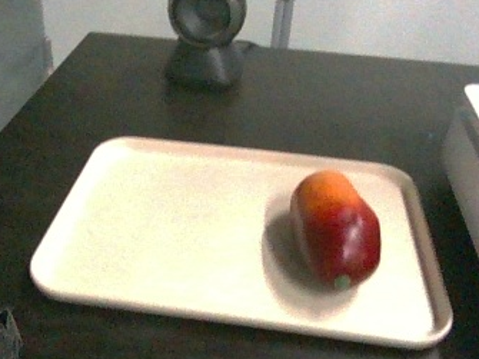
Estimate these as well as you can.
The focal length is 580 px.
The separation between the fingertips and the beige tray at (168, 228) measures 15 inches.
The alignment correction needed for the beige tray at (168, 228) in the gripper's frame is 1 inch left and 7 inches down.
